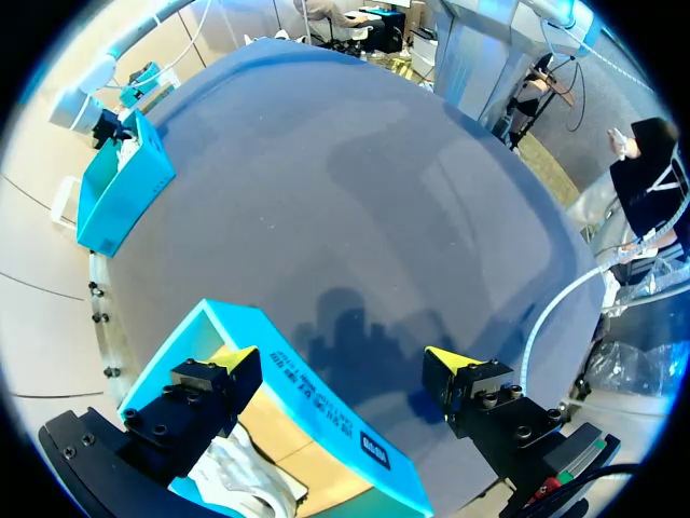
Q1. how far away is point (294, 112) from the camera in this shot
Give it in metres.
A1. That's 0.440 m.

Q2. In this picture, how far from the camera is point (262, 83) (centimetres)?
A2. Looks like 49.3 cm.

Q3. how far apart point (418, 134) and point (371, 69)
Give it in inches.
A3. That's roughly 12.5 in.

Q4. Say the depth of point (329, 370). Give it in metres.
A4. I'd say 0.309 m.

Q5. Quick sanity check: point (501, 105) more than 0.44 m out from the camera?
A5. yep

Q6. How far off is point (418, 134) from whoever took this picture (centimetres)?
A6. The depth is 40.8 cm.

